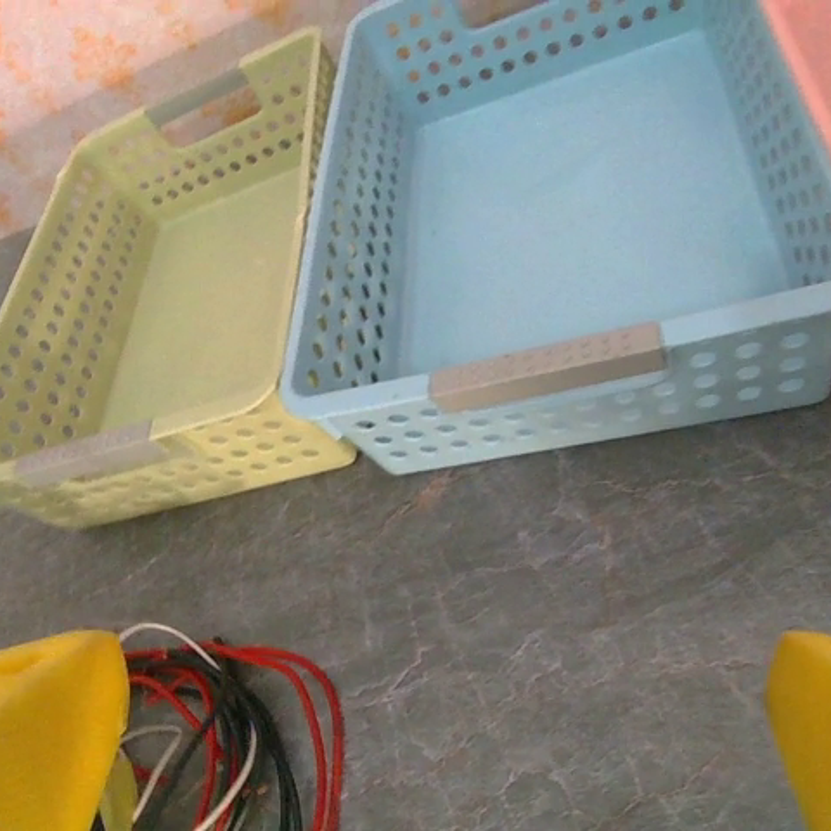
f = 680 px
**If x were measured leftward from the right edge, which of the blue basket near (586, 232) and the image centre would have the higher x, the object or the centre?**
The centre

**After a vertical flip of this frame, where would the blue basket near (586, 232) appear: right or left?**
Right

